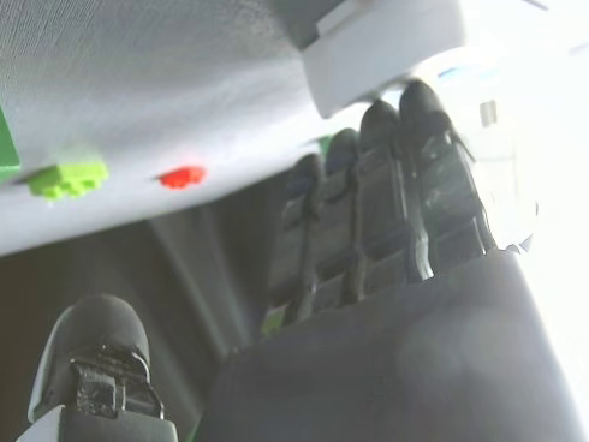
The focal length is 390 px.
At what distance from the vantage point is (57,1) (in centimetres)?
9.5

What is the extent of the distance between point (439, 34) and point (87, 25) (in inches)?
4.16

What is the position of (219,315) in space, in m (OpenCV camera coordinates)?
(-0.173, 0.218, 0.907)

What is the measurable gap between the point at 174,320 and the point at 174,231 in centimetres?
19.1

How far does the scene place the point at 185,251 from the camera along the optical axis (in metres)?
0.87

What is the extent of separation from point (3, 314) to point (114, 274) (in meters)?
0.18

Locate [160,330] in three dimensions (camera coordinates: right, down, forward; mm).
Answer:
(-280, 231, 830)

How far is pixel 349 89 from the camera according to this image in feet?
0.51

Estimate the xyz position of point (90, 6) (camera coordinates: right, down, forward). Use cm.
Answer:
(-4.9, -5.1, 10.0)

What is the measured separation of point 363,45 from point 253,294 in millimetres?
825

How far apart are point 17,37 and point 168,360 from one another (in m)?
0.83

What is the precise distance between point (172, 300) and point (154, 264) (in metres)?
0.09

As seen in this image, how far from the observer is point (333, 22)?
5.88 inches

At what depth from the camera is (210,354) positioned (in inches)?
34.96

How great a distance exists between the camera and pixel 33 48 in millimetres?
110

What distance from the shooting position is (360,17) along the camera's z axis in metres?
0.15

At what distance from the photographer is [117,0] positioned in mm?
102

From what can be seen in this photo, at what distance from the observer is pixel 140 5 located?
0.11m
